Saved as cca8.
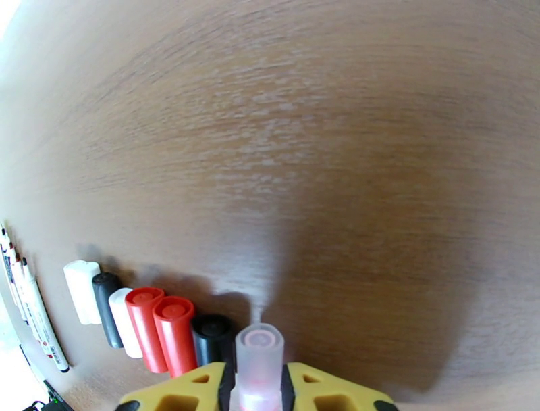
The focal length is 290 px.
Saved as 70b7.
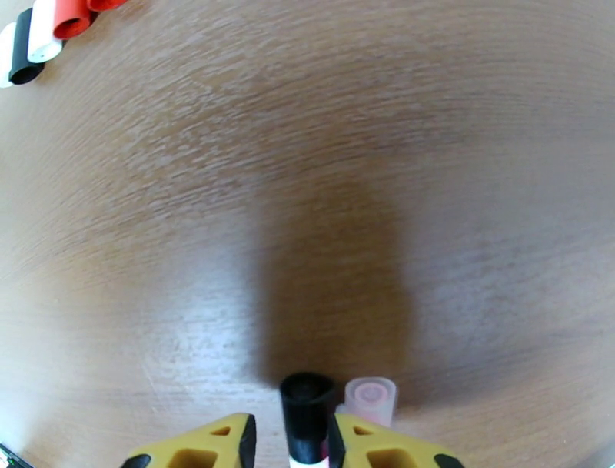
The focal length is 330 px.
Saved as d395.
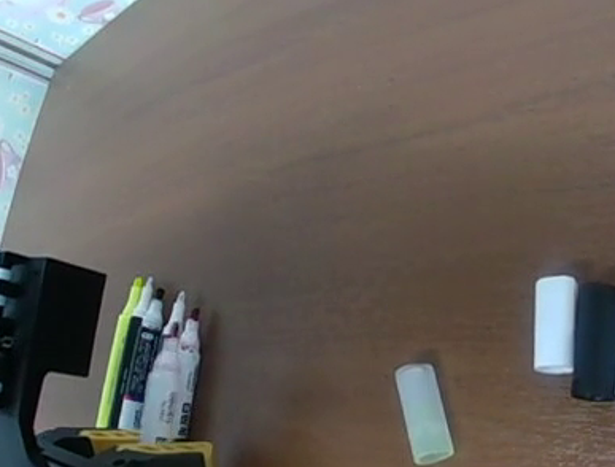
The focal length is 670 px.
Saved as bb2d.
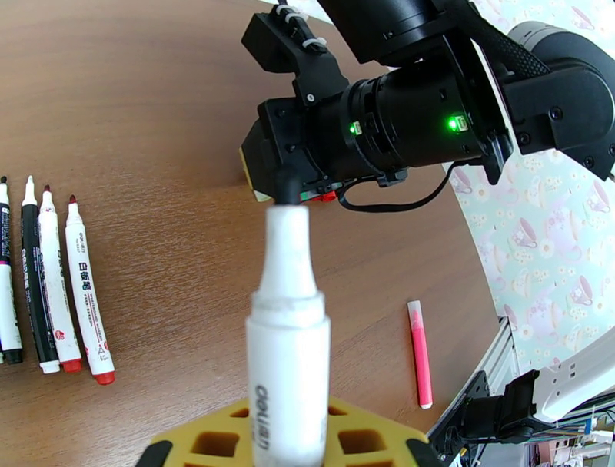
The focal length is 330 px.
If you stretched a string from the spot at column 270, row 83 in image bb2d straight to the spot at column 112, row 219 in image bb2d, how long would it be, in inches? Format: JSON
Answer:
{"value_in": 10.2}
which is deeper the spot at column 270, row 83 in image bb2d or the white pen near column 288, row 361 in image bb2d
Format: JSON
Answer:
{"value": "spot at column 270, row 83 in image bb2d"}
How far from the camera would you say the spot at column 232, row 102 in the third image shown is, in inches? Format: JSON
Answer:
{"value_in": 17.2}
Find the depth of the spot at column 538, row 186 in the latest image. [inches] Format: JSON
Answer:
{"value_in": 19.4}
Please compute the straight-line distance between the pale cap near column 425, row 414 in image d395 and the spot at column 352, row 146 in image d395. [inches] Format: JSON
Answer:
{"value_in": 5.8}
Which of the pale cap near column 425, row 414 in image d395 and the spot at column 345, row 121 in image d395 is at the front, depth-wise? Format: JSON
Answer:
{"value": "pale cap near column 425, row 414 in image d395"}
